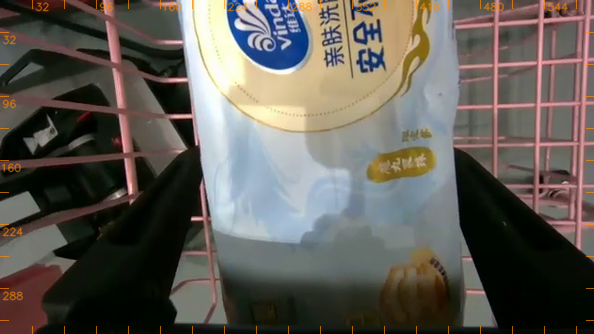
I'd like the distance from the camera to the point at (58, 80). 65.3 centimetres.
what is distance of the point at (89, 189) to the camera 71.0 centimetres.
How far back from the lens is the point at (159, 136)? 61.8 centimetres.
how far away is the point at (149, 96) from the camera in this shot 60.8 centimetres.
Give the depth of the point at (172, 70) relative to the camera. 71.1 centimetres.
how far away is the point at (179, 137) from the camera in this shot 60.4 centimetres.
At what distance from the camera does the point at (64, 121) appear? 69.1 centimetres.
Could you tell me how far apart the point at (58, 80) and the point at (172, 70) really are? 22.9 centimetres.
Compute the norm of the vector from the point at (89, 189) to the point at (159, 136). 24.7 centimetres.
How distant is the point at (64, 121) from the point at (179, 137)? 30.8 centimetres.
